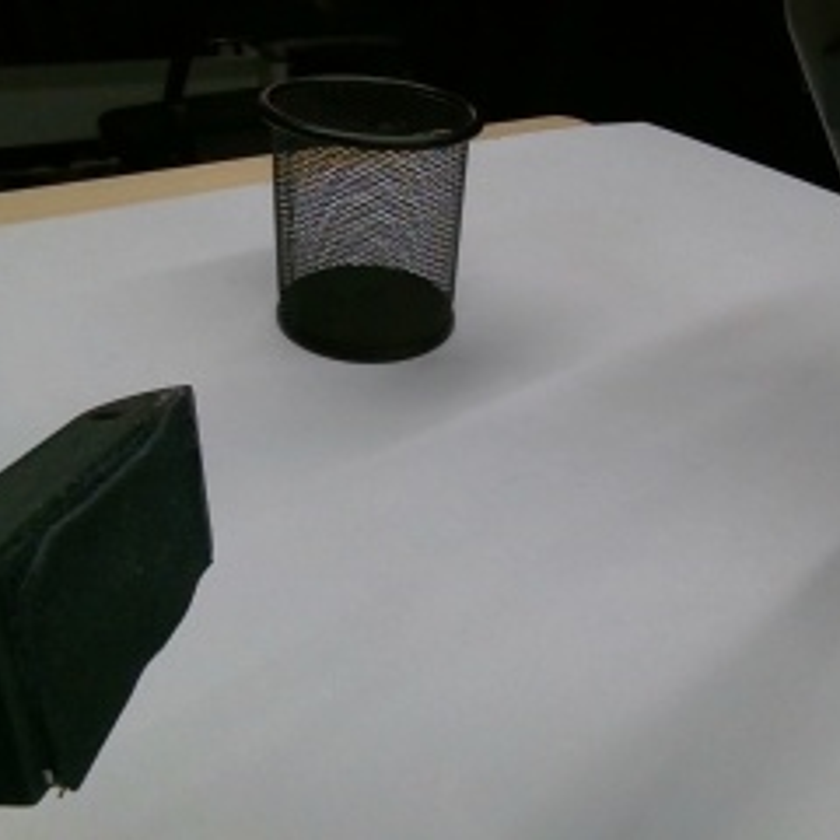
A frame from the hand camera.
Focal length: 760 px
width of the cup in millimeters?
75
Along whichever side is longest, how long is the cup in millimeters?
125
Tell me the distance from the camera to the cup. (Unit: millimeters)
295
